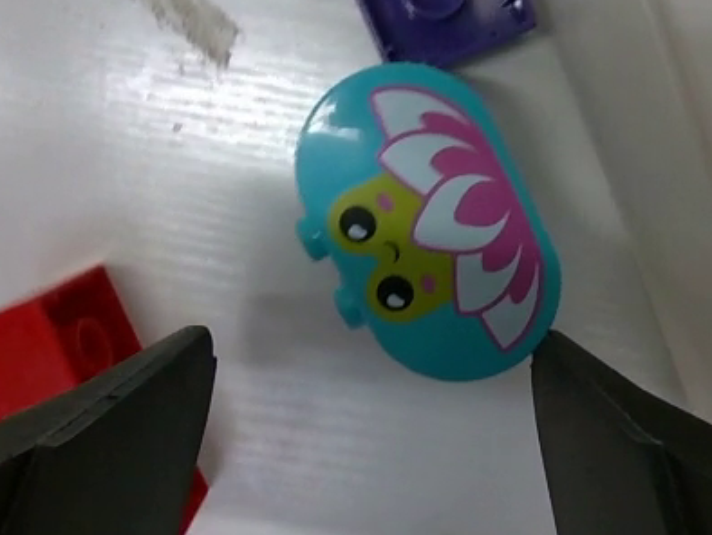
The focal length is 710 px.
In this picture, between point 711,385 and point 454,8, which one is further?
point 711,385

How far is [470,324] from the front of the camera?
13.4cm

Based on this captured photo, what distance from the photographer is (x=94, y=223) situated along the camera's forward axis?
0.552ft

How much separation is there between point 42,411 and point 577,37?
0.125 meters

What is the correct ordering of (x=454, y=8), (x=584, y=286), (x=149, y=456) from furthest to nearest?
(x=584, y=286) > (x=454, y=8) > (x=149, y=456)

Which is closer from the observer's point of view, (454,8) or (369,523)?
(454,8)

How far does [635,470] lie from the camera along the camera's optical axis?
3.27 inches

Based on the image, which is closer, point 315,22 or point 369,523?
point 315,22

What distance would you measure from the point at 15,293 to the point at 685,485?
0.509 feet

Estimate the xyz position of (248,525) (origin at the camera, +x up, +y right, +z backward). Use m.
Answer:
(-0.065, -0.027, -0.183)

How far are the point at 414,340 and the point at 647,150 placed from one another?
0.228ft

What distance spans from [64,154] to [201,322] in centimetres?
5.0

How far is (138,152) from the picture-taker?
164mm

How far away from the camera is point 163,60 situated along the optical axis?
0.521 feet

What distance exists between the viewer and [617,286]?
16.2cm

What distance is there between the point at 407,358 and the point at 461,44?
2.55 inches

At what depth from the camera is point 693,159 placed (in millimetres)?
154

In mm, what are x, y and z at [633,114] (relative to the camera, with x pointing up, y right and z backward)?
(34, 61, -153)

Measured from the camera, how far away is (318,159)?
0.428 feet

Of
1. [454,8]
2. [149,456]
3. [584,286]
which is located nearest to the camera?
[149,456]

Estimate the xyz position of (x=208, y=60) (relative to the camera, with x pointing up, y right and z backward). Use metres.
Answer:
(0.046, -0.032, -0.158)

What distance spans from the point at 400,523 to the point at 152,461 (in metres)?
0.083

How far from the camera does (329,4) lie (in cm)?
15.3
